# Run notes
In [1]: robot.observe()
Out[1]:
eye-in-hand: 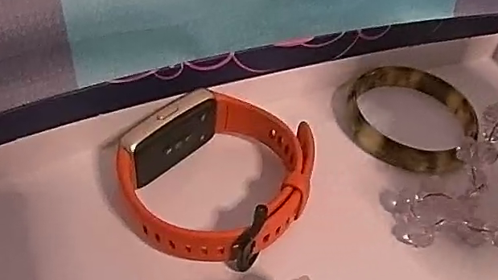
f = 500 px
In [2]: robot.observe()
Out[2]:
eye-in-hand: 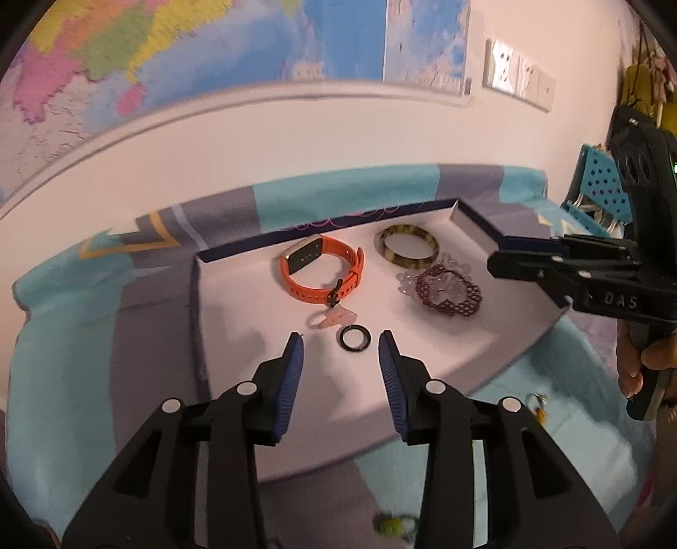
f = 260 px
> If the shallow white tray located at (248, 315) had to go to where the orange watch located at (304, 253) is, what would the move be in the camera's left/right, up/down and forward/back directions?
right: 42 millimetres, then up: 51 millimetres, then forward: 28 millimetres
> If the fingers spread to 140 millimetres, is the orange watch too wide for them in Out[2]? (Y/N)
N
